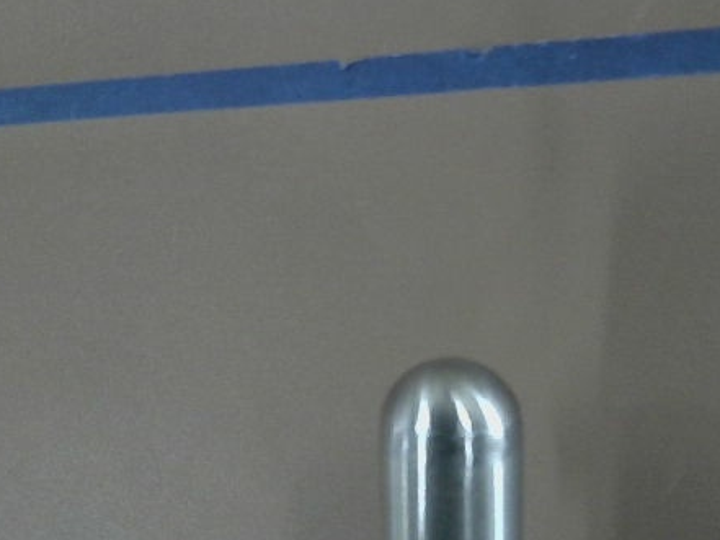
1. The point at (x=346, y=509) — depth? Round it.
Approximately 20 cm
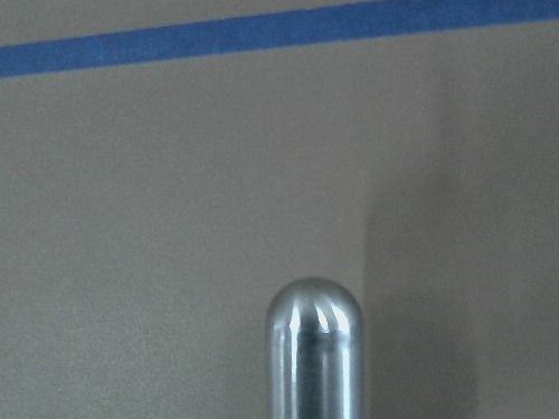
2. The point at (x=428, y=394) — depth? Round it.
Approximately 16 cm
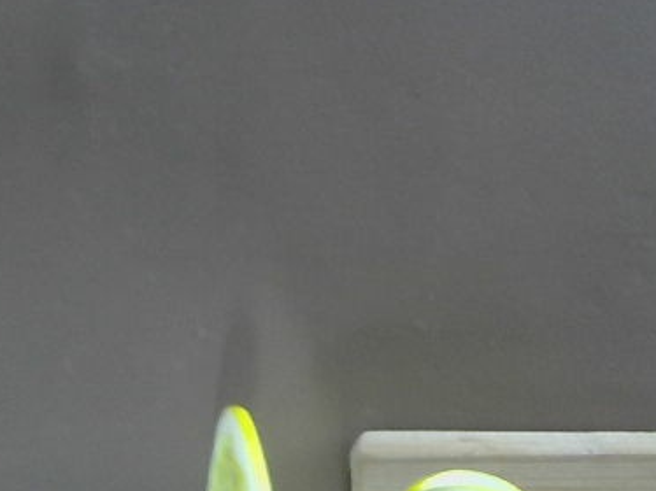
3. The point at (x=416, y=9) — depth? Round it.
Approximately 24 cm
